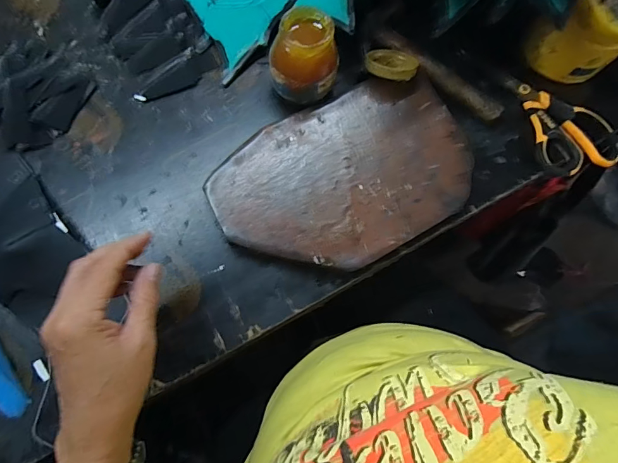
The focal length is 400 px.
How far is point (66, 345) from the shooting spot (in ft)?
0.83

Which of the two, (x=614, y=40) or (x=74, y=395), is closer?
(x=74, y=395)

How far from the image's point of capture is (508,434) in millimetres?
226

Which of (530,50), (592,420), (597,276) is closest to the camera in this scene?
(592,420)

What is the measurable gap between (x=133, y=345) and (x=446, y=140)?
0.35 metres

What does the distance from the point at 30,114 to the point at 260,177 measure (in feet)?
0.80

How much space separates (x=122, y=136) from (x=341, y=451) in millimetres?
365

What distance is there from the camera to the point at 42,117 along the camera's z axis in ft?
1.31

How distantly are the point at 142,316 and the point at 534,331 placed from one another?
60.4 cm

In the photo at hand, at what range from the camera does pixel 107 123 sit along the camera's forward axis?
1.376ft

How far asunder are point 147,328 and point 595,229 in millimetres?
1295

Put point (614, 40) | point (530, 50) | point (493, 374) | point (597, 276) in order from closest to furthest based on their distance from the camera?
point (493, 374)
point (614, 40)
point (530, 50)
point (597, 276)

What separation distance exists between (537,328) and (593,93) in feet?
1.19

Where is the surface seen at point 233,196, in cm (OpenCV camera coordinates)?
(-7.6, -3.5, 39.2)

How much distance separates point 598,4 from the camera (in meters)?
0.38

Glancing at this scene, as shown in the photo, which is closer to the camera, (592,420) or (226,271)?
(592,420)

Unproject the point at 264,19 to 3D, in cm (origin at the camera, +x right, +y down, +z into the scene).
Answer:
(-5.1, -24.2, 44.7)

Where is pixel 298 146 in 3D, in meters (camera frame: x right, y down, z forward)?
(-0.011, -0.089, 0.412)

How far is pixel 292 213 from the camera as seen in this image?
15.69 inches

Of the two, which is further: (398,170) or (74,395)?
(398,170)

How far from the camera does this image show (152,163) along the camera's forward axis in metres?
0.41

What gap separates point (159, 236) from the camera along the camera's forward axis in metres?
0.40

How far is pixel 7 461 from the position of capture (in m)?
0.35
